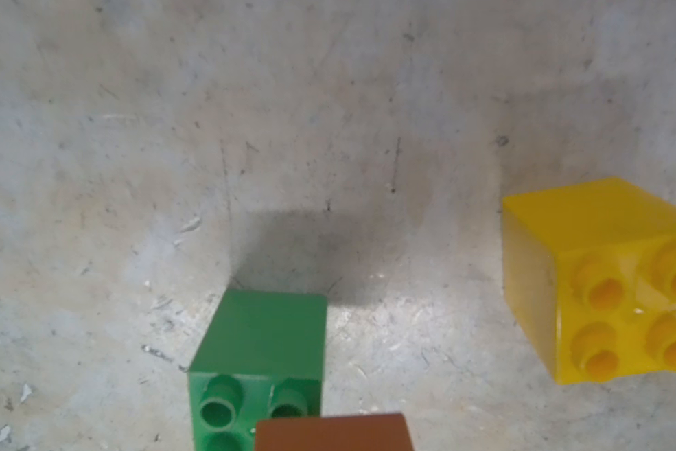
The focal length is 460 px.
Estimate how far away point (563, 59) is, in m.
0.12
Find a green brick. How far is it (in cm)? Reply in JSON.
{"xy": [260, 360], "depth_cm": 11.1}
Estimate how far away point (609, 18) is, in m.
0.11
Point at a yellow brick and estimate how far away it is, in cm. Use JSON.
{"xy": [607, 257], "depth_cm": 9.6}
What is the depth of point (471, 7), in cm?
11.2
